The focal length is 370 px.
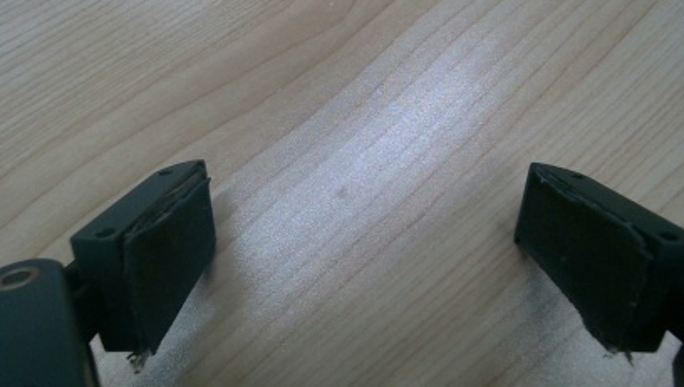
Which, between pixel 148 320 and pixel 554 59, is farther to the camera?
pixel 554 59

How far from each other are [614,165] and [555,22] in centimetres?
5.5

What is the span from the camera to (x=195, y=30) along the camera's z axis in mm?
123

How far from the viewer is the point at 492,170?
110 mm

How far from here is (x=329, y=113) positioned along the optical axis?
115 millimetres

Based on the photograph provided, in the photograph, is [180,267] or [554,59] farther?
[554,59]

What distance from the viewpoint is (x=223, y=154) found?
10.9cm

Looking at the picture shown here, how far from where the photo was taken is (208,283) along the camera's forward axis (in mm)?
98

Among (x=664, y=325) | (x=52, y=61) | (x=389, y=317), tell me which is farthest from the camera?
(x=52, y=61)

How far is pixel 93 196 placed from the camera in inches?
4.11

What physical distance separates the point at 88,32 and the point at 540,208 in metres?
0.15

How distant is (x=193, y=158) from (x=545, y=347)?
111 millimetres

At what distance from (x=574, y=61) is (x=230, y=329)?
5.45 inches

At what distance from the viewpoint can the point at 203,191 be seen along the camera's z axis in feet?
0.28

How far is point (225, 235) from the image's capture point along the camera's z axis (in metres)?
0.10

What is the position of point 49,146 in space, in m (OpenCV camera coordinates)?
(-0.088, -0.014, 0.109)

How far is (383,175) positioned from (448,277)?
0.03 meters

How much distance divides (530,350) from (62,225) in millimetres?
132

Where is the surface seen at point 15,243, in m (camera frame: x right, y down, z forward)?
(-0.090, 0.014, 0.100)

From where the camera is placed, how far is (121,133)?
0.11 meters

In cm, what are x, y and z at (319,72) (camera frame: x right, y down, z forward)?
(-0.7, -4.0, 11.9)

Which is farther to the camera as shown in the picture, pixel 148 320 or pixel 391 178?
pixel 391 178

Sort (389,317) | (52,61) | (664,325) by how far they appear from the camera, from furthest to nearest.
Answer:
(52,61)
(389,317)
(664,325)
